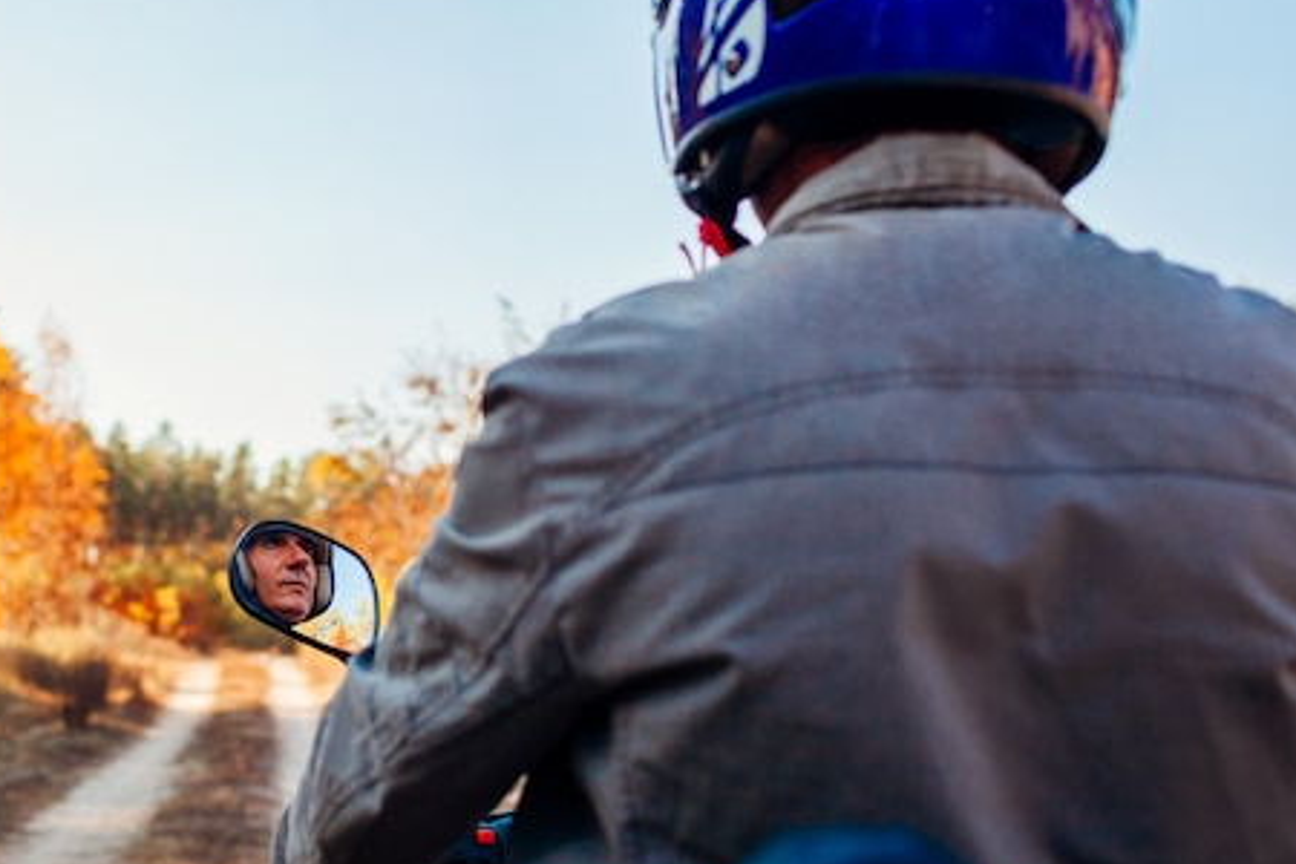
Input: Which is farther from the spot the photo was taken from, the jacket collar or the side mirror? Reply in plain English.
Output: From the camera's viewpoint, the farther of the jacket collar and the side mirror is the side mirror.
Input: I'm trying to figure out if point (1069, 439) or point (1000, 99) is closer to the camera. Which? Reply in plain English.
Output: Looking at point (1069, 439) and point (1000, 99), what sits nearer the lens is point (1069, 439).
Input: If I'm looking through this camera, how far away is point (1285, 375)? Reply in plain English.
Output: Relative to the camera, point (1285, 375) sits at a depth of 127 centimetres.
